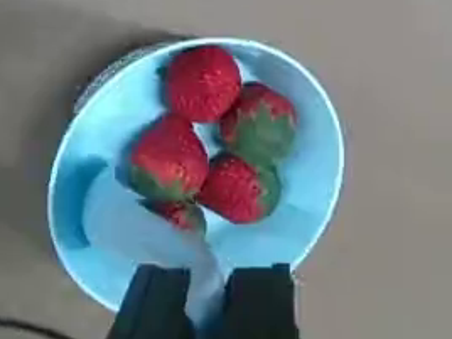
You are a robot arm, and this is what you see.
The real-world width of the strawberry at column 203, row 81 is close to 29 mm.
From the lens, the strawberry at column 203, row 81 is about 251 mm away.
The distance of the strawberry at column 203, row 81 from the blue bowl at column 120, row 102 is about 38 mm.
